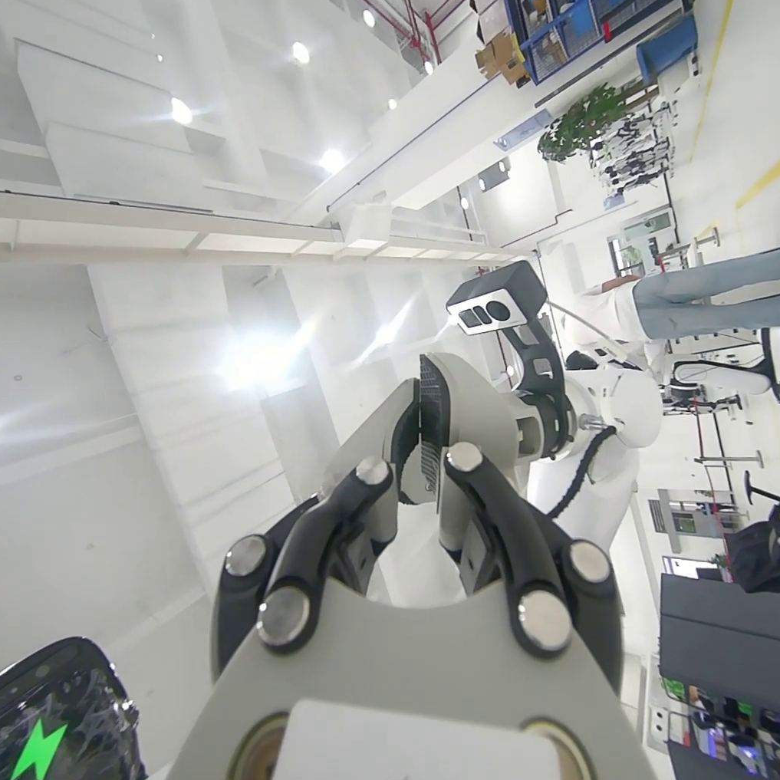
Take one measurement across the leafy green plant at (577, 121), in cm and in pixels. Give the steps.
Real size ≈ 54.6 cm
Edges: (567, 110), (595, 139)
Apparent size = √((595 − 567)² + (139 − 110)²) = 40 px
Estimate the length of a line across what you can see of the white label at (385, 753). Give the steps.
Real size ≈ 3.7 cm
Edges: (280, 753), (556, 753)
Apparent size = 556 − 280 = 276 px
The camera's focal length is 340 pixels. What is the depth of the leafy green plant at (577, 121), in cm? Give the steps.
Depth = focal length × real size ÷ apparent size = 340 × 54.6 ÷ 40 = 464.1 cm
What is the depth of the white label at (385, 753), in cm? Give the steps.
Depth = focal length × real size ÷ apparent size = 340 × 3.7 ÷ 276 = 4.6 cm
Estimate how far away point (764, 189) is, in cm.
276.9
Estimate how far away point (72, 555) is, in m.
3.75
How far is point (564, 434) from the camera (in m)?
0.27
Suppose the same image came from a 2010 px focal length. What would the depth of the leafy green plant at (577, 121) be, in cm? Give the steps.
Depth = focal length × real size ÷ apparent size = 2010 × 54.6 ÷ 40 = 2743.7 cm
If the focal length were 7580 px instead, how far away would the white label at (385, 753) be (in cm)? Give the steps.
Depth = focal length × real size ÷ apparent size = 7580 × 3.7 ÷ 276 = 101.6 cm
